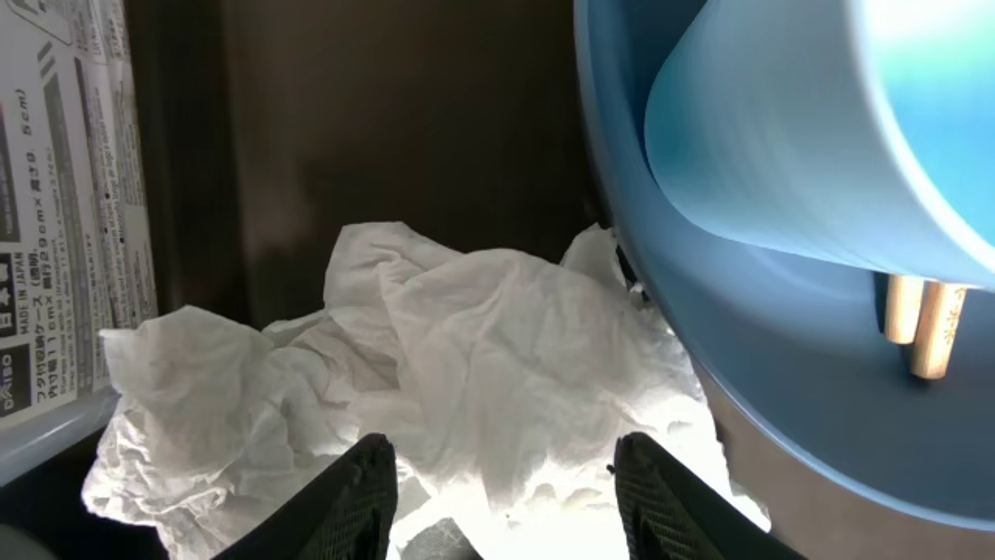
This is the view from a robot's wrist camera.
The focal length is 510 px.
Along the line the hand is pointing, how far ahead of the fingertips does the white tissue at pixel <485, 355> lie?
1.4 centimeters
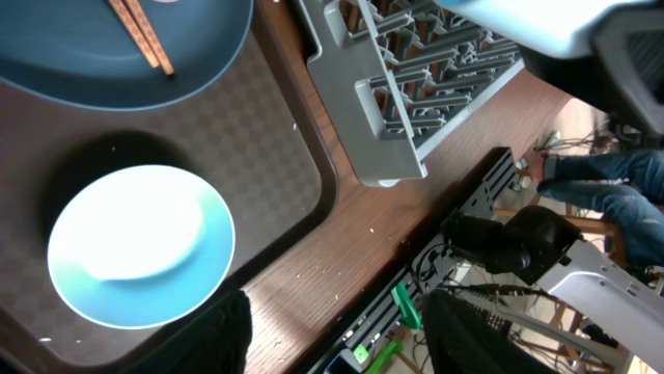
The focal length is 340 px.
Along the line the hand is pointing, how far ahead of the fingertips does the blue plate at pixel <73, 58> lie?
18.4 centimeters
